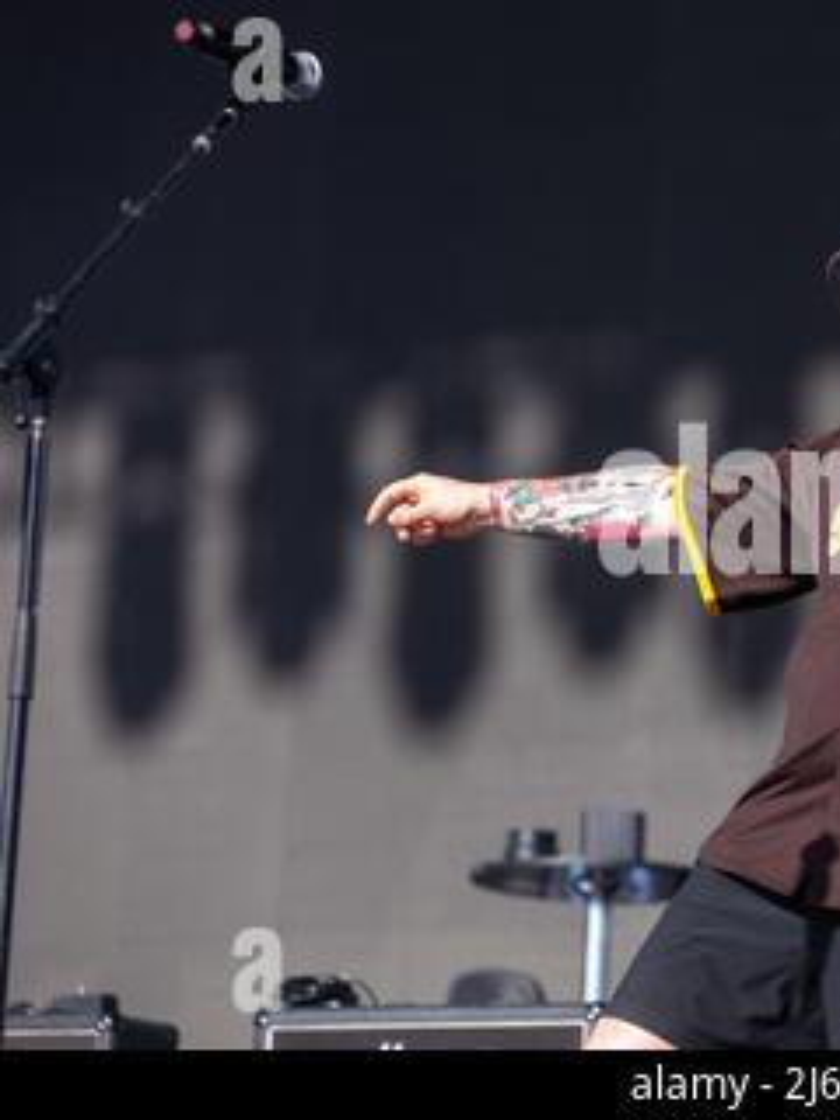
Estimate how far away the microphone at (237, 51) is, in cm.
1080.3
